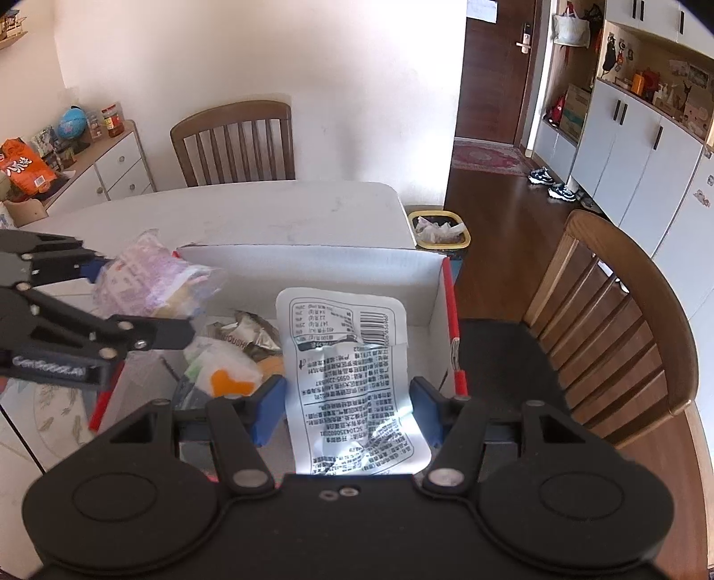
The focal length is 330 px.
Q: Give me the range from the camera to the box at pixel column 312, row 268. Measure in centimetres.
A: 32.3 centimetres
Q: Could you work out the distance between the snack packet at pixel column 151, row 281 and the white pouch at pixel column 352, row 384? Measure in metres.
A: 0.117 metres
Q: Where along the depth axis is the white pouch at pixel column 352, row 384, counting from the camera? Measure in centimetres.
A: 12.9 centimetres
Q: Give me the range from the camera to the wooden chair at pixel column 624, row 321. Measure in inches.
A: 48.0 inches
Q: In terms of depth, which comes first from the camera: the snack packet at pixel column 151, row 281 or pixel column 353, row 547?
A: pixel column 353, row 547
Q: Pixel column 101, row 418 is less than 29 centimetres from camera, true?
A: yes
